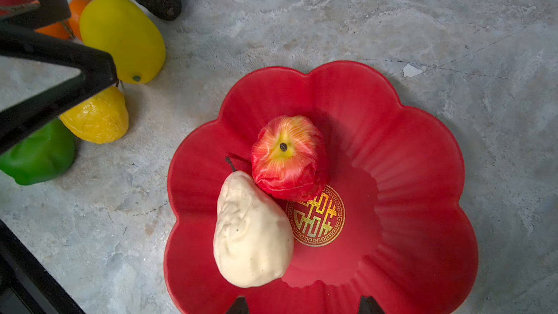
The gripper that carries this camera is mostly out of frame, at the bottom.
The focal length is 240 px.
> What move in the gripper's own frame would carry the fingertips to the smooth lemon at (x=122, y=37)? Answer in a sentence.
Move 17.1 centimeters left, 9.3 centimeters up and 20.1 centimeters forward.
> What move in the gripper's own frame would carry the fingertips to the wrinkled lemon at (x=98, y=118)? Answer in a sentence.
Move 19.1 centimeters left, 2.9 centimeters up and 16.4 centimeters forward.
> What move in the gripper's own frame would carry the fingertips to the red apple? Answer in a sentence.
Move 0.9 centimeters left, 1.5 centimeters up and 10.6 centimeters forward.
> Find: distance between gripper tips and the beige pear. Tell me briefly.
8.6 centimeters in a straight line.
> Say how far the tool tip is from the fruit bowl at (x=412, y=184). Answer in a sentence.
The gap is 16.5 centimeters.
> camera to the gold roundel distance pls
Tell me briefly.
Roughly 24.0 centimeters.
